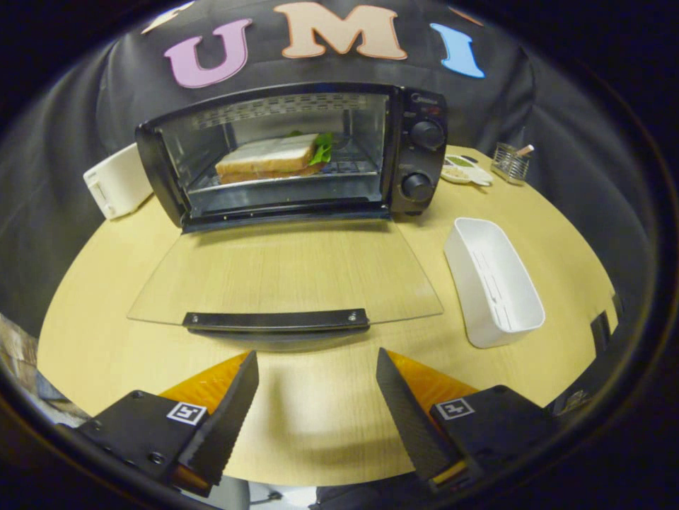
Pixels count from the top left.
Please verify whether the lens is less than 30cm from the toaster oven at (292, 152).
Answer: yep
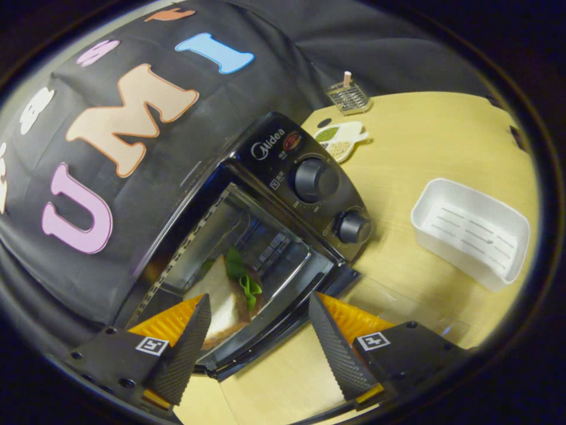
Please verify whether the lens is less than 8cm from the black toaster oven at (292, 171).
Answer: nope
